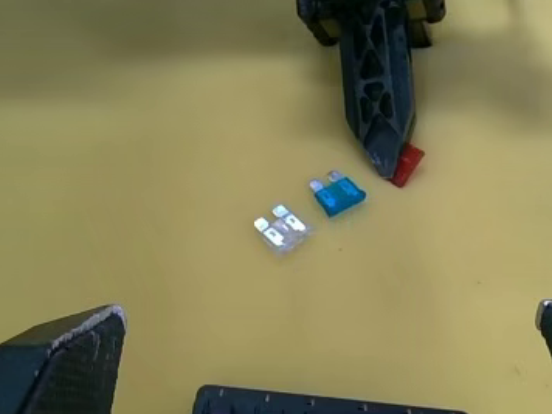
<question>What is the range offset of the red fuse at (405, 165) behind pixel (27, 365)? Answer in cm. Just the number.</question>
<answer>19.1</answer>
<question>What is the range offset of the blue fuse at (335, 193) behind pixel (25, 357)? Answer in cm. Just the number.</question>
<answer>17.8</answer>
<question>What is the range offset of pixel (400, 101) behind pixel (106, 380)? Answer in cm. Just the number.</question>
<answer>16.9</answer>
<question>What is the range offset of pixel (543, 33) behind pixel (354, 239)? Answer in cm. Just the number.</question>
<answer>8.3</answer>
